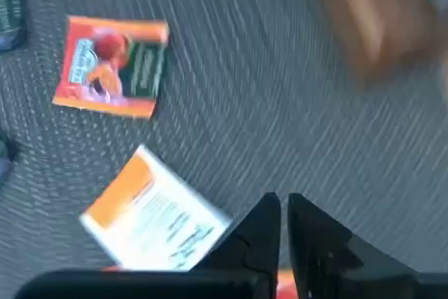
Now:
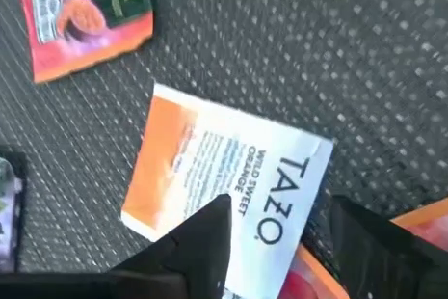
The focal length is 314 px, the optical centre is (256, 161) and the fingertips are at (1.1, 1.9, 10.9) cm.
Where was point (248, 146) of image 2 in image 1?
[181, 210]
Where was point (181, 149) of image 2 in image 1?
[141, 193]
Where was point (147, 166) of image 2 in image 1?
[114, 193]
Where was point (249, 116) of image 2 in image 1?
[188, 192]
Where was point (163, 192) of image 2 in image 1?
[120, 213]
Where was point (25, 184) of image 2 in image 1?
[12, 166]
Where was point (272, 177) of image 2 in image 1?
[189, 231]
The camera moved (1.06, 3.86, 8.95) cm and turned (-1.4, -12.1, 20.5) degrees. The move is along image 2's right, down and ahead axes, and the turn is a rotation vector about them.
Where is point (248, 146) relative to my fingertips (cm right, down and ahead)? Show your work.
Match in image 1: (181, 210)
Lens distortion: small
Corrected for the turn = (181, 210) rotated by (1.4, 12.1, -20.5) degrees = (267, 212)
Shift in y = 212 − 146 = 66 px
Pixels from centre = 212 − 161 = 51 px
Depth = (focal length × move down − pixels from centre × move ahead) / shift = (314 × 3.86 − 51 × 8.95) / 66 = (1212.04 − 456.45) / 66 = 755.59 / 66 = 11.4 cm
Right of the camera = (x − centre x) × depth / focal length = (248 − 256) × 11.4 / 314 = -0.3 cm
Down from the camera = (y − centre y) × depth / focal length = (146 − 161) × 11.4 / 314 = -0.5 cm
Offset = (right, down, depth) − fingertips = (-0.3, -0.5, 11.4) − (1.1, 1.9, 10.9) = (-1.4, -2.4, 0.5) cm
Would closing now pinch that exact spot? no
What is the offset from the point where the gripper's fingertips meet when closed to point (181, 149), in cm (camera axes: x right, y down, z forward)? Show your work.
Match in image 1: (141, 193)
Lens distortion: small
Corrected for the turn = (141, 193) rotated by (1.4, 12.1, -20.5) degrees = (227, 209)
Shift in y = 209 − 149 = 60 px
Pixels from centre = 209 − 161 = 48 px
Depth = (focal length × move down − pixels from centre × move ahead) / shift = (314 × 3.86 − 48 × 8.95) / 60 = (1212.04 − 429.6) / 60 = 782.44 / 60 = 13.0 cm
Right of the camera = (x − centre x) × depth / focal length = (181 − 256) × 13.0 / 314 = -3.1 cm
Down from the camera = (y − centre y) × depth / focal length = (149 − 161) × 13.0 / 314 = -0.5 cm
Offset = (right, down, depth) − fingertips = (-3.1, -0.5, 13.0) − (1.1, 1.9, 10.9) = (-4.2, -2.4, 2.1) cm
Would closing now pinch that exact spot? no
